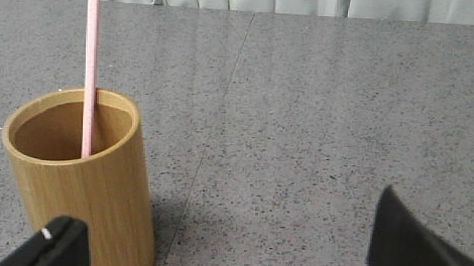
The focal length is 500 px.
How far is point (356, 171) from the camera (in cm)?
45.8
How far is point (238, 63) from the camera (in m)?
0.630
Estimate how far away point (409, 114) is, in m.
0.532
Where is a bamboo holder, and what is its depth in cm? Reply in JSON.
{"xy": [100, 189], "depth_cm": 29.2}
